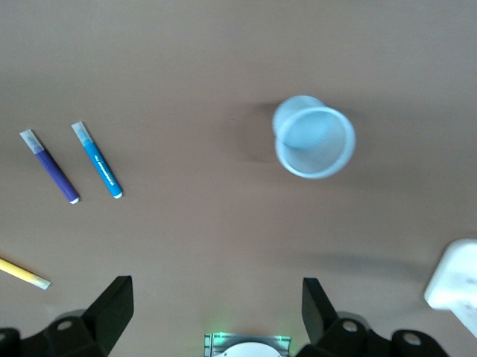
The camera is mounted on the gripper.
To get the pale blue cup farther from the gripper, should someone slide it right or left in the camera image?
right
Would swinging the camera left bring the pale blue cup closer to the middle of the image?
no
